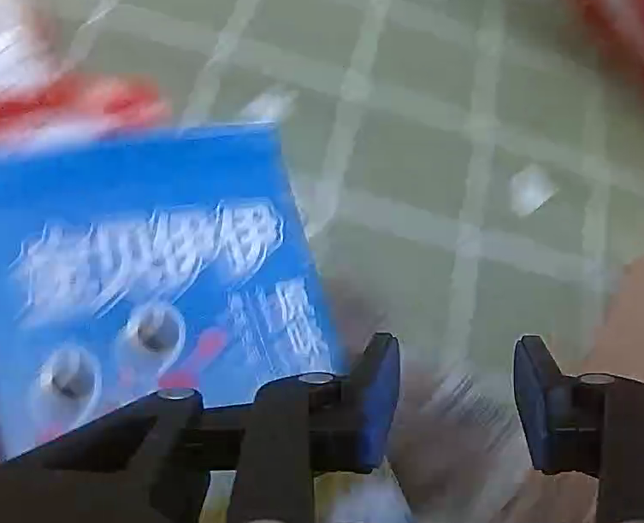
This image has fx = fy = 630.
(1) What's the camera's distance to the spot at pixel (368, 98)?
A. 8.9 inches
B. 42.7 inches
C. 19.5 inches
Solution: A.
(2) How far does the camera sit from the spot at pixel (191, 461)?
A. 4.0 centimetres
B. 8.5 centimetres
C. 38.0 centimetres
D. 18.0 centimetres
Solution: B.
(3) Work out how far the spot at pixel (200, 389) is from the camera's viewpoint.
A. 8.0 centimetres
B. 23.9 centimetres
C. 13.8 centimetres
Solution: C.
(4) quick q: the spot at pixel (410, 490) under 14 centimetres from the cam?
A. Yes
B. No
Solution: B.
